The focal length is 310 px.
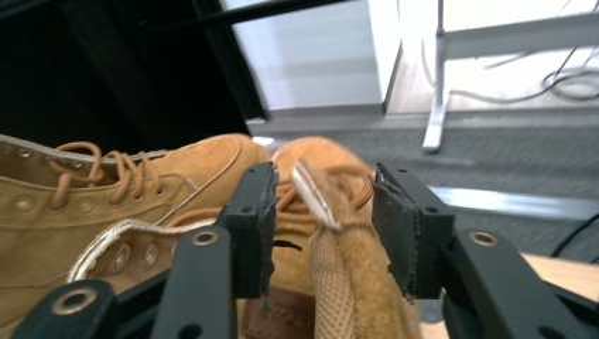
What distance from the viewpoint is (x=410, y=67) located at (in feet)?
6.44

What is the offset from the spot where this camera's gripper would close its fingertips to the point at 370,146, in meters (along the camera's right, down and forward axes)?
(0.352, -0.120, 1.424)

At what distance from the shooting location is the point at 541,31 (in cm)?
123.7

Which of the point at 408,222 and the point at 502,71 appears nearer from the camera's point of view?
the point at 408,222

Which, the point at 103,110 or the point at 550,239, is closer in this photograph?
the point at 550,239

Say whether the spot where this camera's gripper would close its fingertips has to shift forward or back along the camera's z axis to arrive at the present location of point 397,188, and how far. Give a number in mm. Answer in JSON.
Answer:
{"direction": "back", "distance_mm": 23}

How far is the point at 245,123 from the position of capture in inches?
56.18

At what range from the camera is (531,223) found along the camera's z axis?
1018mm

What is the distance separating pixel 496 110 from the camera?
146.7 cm

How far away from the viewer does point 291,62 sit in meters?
1.67

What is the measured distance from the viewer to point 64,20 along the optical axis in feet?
3.48

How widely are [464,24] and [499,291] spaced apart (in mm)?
1646

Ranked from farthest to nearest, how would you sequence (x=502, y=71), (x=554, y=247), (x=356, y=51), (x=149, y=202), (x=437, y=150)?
1. (x=502, y=71)
2. (x=356, y=51)
3. (x=437, y=150)
4. (x=554, y=247)
5. (x=149, y=202)

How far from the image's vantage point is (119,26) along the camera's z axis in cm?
118.2

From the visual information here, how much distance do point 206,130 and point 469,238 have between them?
1.56 meters

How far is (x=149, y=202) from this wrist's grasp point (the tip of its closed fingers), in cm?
17.1

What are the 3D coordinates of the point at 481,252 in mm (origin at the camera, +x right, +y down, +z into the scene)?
(38, 18, 64)

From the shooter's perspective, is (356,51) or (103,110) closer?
(103,110)

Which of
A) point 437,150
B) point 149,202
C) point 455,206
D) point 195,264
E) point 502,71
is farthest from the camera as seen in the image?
point 502,71

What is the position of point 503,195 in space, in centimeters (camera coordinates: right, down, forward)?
(75.5, 9.8, 112.4)

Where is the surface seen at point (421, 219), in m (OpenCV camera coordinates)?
(0.029, 0.012, 0.073)

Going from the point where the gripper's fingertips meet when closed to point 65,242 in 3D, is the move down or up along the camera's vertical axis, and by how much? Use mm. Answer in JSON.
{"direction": "down", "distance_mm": 41}

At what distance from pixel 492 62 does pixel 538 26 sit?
0.55 metres

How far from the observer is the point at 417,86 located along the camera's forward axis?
1.79 meters

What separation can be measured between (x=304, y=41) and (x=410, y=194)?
1613mm

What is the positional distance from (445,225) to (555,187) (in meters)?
1.35

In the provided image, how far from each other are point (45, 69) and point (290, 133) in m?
1.13
